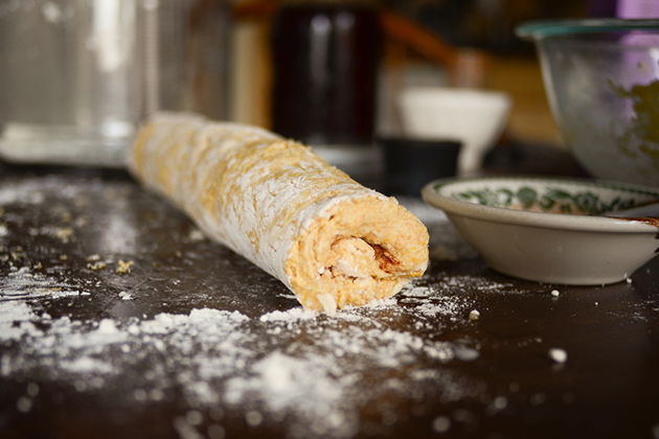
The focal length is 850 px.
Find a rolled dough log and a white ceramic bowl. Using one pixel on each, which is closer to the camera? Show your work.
Rolled dough log: at (282, 209), depth ≈ 44.9 cm
White ceramic bowl: at (456, 119), depth ≈ 79.1 cm
Depths: 44.9 < 79.1
Closer: rolled dough log
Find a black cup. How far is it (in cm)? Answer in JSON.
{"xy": [416, 163], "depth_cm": 69.3}
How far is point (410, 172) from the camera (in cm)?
69.6
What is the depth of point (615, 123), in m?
0.545
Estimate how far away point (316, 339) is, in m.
0.412
